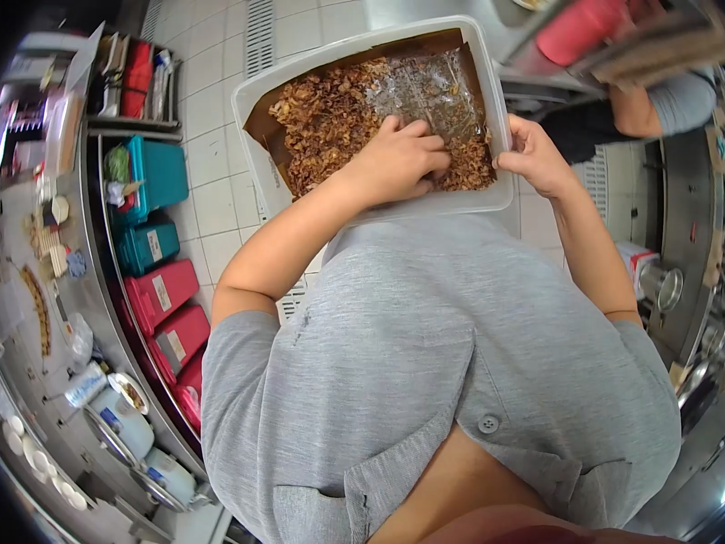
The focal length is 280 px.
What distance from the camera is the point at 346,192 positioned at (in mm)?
319

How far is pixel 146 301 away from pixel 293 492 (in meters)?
1.443

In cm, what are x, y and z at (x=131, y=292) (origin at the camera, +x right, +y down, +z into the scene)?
(-116.8, 9.8, 103.8)

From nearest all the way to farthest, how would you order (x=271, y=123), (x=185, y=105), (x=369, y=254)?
(x=369, y=254)
(x=271, y=123)
(x=185, y=105)

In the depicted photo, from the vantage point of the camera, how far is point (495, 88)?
0.788 feet

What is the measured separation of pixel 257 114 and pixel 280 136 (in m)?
0.055

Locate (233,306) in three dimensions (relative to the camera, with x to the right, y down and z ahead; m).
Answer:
(-0.161, 0.042, 0.318)

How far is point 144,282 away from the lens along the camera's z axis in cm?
113.8

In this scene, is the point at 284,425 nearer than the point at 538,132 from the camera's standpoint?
Yes

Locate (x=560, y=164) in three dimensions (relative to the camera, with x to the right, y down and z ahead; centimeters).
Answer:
(22.3, -12.5, 24.2)

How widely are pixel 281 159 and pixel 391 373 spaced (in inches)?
15.03

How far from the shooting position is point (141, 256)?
115.5 cm

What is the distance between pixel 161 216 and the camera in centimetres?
144.6

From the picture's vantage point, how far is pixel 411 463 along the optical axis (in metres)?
0.115

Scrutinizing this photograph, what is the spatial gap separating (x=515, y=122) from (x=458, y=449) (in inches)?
13.50

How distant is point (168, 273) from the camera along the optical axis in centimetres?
133.0

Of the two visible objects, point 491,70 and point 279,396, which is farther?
point 491,70

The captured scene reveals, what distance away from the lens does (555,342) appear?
6.03 inches

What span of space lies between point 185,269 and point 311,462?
67.15 inches

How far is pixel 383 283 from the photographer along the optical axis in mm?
207

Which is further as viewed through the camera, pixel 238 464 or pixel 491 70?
pixel 491 70

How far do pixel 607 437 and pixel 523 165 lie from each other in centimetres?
27.4

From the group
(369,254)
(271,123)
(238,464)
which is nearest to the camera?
(238,464)
